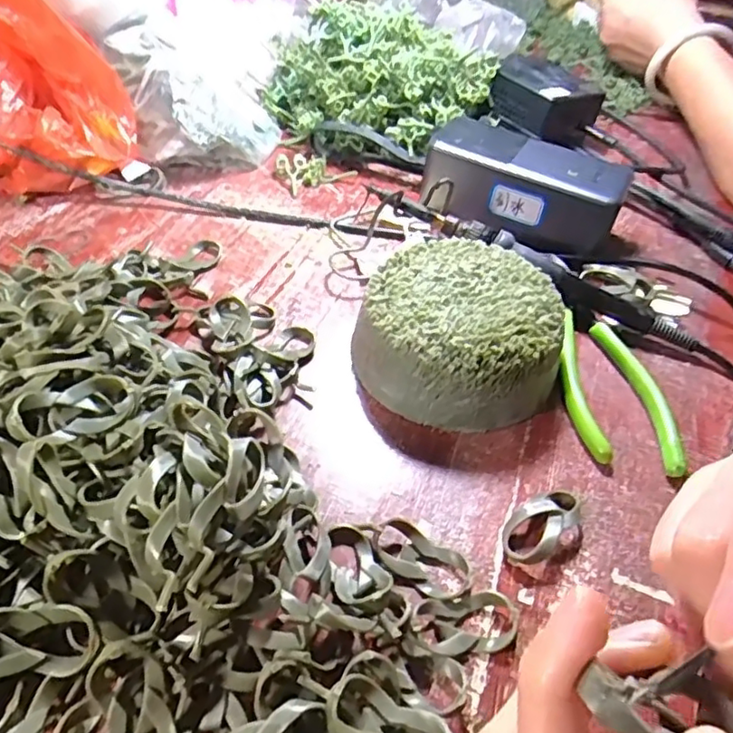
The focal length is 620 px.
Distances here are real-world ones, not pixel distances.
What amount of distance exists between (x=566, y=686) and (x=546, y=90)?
44.9 cm

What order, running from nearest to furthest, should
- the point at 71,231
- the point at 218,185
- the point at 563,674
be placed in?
1. the point at 563,674
2. the point at 71,231
3. the point at 218,185

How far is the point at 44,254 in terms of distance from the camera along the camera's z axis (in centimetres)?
37.4

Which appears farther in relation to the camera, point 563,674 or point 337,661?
point 337,661

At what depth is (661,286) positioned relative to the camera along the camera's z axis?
1.316 ft

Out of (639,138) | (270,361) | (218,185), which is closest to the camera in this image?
(270,361)

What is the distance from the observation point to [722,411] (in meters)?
0.340

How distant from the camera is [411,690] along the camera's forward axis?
0.751 ft

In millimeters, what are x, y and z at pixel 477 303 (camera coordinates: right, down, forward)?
(56, -32, 315)

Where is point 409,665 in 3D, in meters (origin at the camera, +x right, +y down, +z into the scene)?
(0.016, 0.113, 0.237)

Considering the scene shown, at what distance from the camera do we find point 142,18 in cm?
46.2

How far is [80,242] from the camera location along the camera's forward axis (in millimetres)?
395

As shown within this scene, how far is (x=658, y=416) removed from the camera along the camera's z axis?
323 millimetres

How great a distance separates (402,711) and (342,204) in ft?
1.077

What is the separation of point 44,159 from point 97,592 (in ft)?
0.987

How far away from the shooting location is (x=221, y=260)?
1.294 ft

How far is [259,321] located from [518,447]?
0.155 meters

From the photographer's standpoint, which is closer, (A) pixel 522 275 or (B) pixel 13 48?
(A) pixel 522 275

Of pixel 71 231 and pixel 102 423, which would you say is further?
pixel 71 231

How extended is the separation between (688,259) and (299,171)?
28.2cm

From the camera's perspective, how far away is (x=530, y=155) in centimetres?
40.9

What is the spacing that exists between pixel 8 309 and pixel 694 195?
0.461 metres

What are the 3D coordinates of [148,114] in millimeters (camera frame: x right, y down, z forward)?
(-152, -176, 437)
